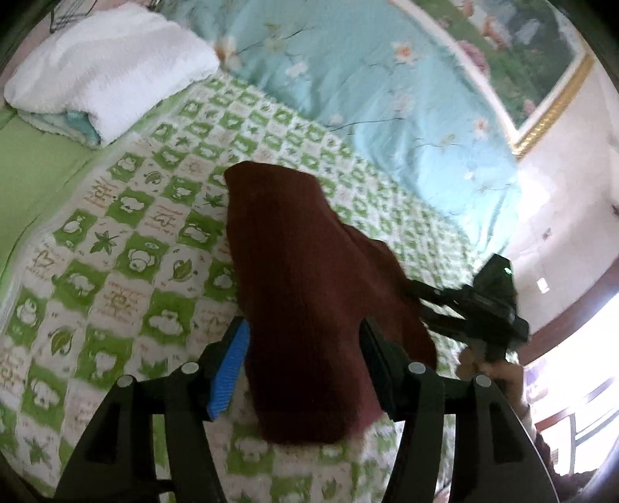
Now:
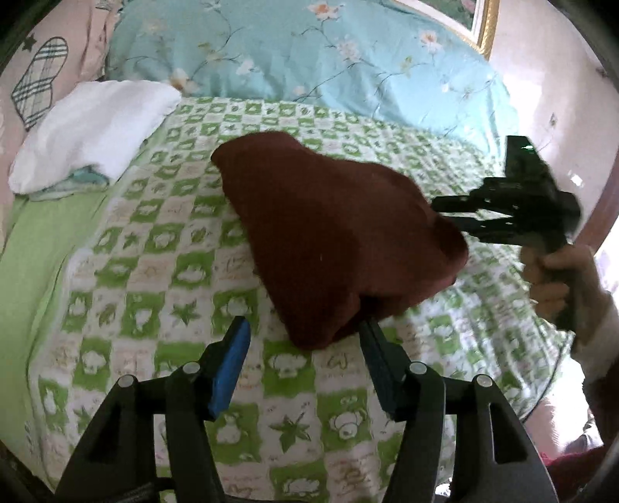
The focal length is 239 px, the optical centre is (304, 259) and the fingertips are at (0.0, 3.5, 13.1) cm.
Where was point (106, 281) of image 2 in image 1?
[64, 294]
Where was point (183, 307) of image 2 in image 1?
[152, 366]
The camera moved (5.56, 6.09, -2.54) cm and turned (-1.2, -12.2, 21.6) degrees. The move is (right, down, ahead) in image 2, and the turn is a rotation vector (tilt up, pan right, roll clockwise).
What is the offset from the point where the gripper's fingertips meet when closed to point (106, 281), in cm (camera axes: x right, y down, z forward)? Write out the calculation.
Match in image 1: (64, 294)
Lens distortion: too large to triangulate
Depth ≈ 16.7 cm
Right of the camera ≈ -18.7 cm
Down from the camera ≈ 2.0 cm
Offset = (right, down, depth) - fingertips = (-18.7, 2.0, 16.7) - (0.0, 3.5, 13.1) = (-18.7, -1.5, 3.6) cm
Between the fingers? no
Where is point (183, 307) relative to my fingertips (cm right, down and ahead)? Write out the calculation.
Match in image 1: (152, 366)
Lens distortion: too large to triangulate
Depth ≈ 17.4 cm
Right of the camera ≈ -9.8 cm
Down from the camera ≈ 3.9 cm
Offset = (right, down, depth) - fingertips = (-9.8, 3.9, 17.4) - (0.0, 3.5, 13.1) = (-9.8, 0.4, 4.3) cm
Between the fingers? no
